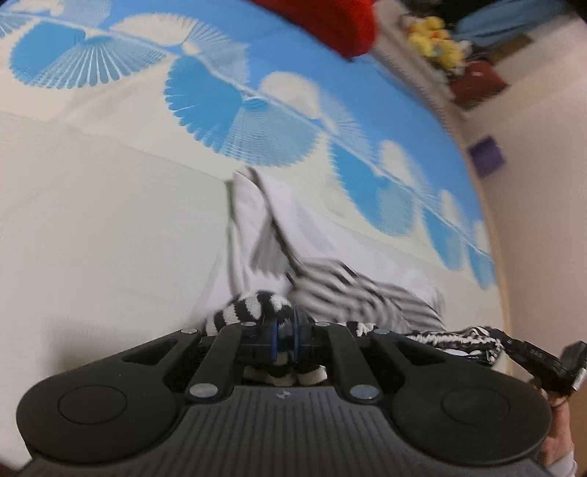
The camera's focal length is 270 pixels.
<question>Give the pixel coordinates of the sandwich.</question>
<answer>There isn't a sandwich in this view.</answer>
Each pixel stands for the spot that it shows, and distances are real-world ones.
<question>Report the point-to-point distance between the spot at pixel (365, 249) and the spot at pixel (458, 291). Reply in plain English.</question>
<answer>The distance is about 15.0 in.</answer>
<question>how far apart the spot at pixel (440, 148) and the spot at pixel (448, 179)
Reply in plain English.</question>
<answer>About 7.1 in.</answer>
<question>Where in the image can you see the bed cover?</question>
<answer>(91, 219)</answer>
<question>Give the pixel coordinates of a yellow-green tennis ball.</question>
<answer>I'd need a view that shows the yellow-green tennis ball, and this one doesn't.</answer>
